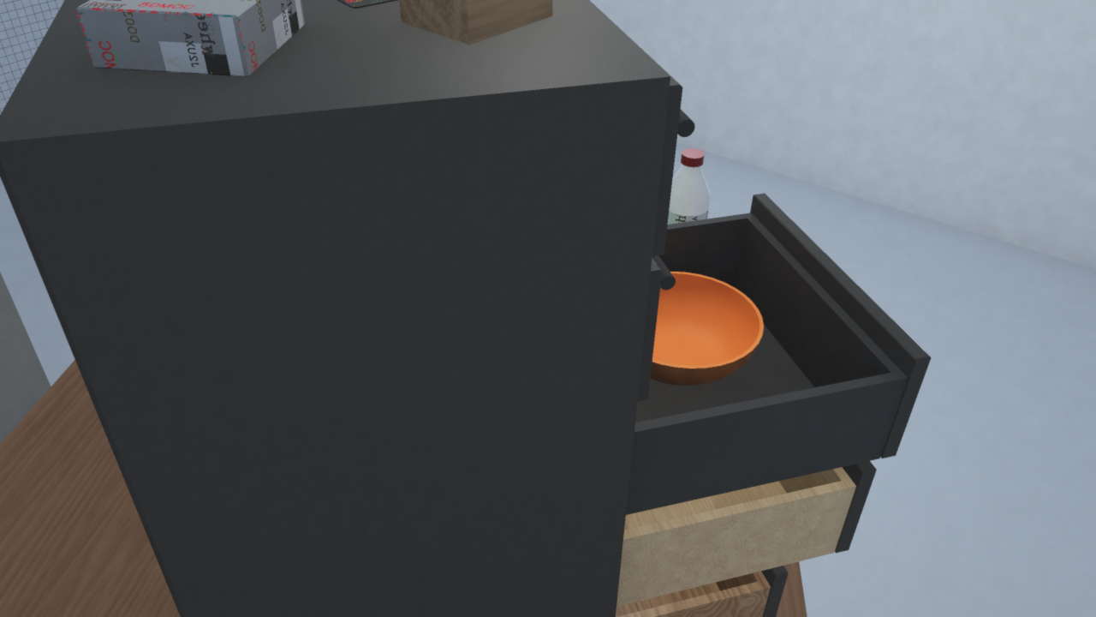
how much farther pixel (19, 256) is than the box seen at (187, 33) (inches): 96.9
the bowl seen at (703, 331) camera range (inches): 29.7
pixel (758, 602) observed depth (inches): 28.3
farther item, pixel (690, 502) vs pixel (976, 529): pixel (976, 529)
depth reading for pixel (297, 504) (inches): 19.2
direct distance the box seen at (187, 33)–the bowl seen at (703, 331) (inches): 19.6
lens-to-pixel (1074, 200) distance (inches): 110.6
